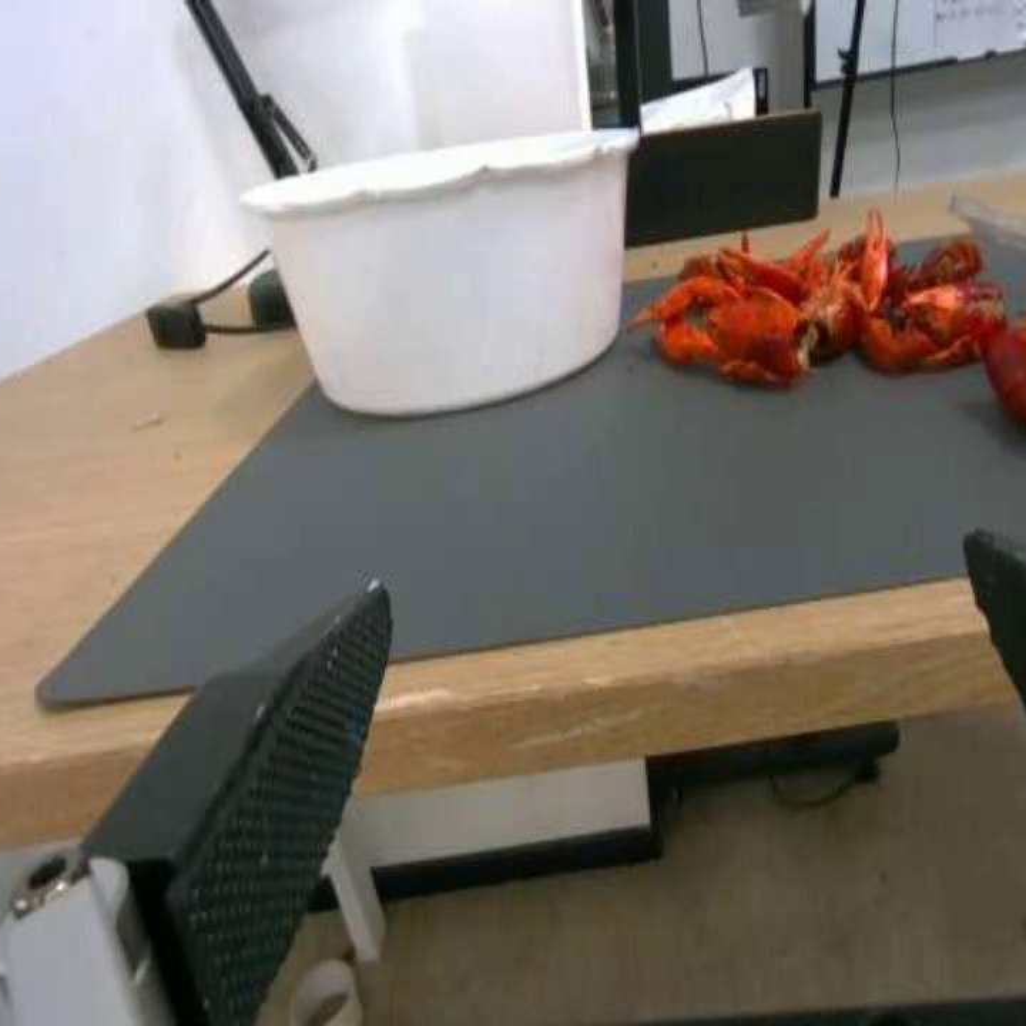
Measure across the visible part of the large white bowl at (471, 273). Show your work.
Physical size: about 17.6 cm
Edge pixels: (291, 304), (622, 249)
Size in the image = sqrt((622 - 291)^2 + (304 - 249)^2) = 336 px
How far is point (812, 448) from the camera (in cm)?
27.5
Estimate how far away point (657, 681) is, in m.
0.183
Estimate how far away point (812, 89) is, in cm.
239.4
